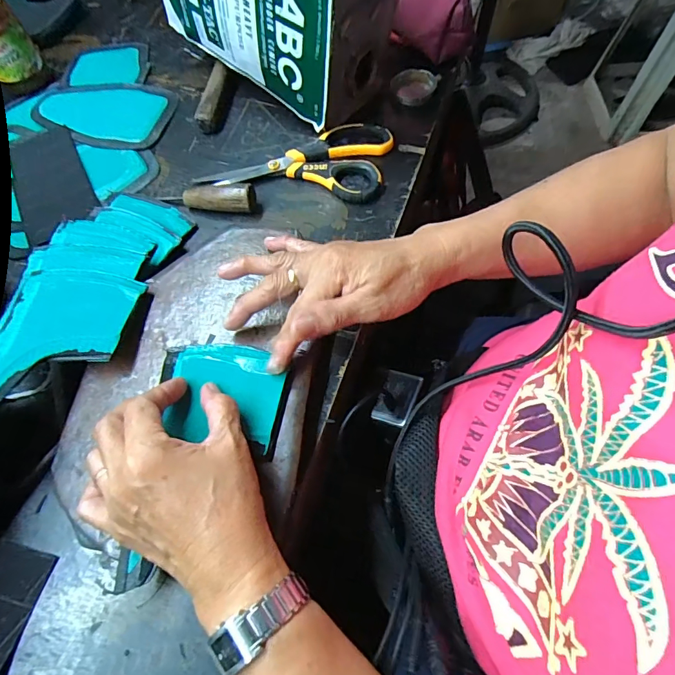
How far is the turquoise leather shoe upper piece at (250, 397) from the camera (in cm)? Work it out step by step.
Opposite edges: (172, 375), (281, 399)
Actual span across the line of sight: about 8.1 cm
Span in pixels = sqrt((281 - 172)^2 + (399 - 375)^2) = 112 px
Focal length: about 430 px
Depth = focal length * actual span / span in pixels = 430 * 8.1 / 112 = 31.1 cm
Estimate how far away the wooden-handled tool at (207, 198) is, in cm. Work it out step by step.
Opposite edges: (158, 199), (256, 198)
Actual span across the line of sight: about 9.5 cm
Span in pixels = sqrt((256 - 158)^2 + (199 - 198)^2) = 98 px
Depth = focal length * actual span / span in pixels = 430 * 9.5 / 98 = 41.7 cm
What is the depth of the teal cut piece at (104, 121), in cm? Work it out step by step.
Opposite edges: (33, 115), (173, 115)
Actual span across the line of sight: about 16.1 cm
Span in pixels = 173 - 33 = 140 px
Depth = focal length * actual span / span in pixels = 430 * 16.1 / 140 = 49.5 cm
